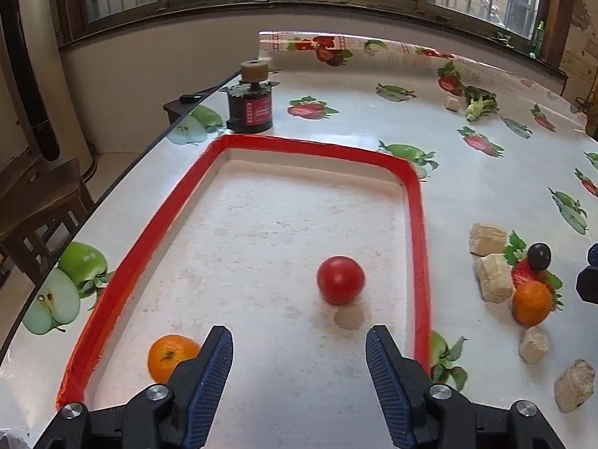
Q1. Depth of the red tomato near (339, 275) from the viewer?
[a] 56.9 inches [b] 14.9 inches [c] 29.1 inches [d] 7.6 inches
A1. d

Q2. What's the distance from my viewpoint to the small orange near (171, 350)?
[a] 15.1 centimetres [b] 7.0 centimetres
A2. a

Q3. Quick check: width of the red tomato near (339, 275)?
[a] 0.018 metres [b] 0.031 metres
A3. b

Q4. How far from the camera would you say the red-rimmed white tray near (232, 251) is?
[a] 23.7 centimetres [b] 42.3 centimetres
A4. a

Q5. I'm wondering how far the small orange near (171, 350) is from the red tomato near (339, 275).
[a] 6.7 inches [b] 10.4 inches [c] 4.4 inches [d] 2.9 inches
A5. c

